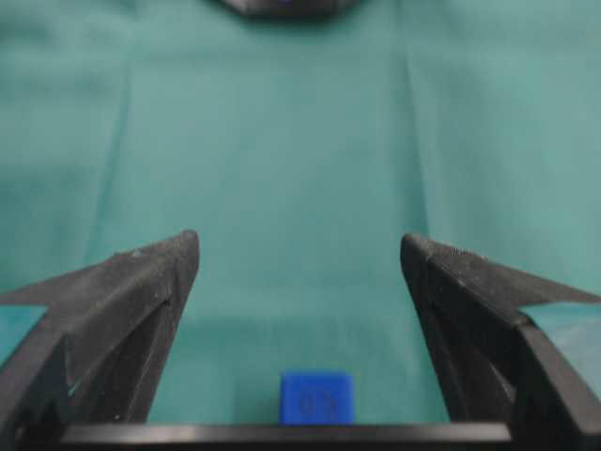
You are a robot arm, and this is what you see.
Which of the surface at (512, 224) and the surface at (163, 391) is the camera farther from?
The farther one is the surface at (512, 224).
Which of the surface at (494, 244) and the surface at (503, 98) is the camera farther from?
The farther one is the surface at (503, 98).
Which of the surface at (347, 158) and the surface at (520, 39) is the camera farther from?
The farther one is the surface at (520, 39).
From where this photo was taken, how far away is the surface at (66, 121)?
Around 18.9 inches.
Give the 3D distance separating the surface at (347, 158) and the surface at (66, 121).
Roughly 9.0 inches in a straight line.
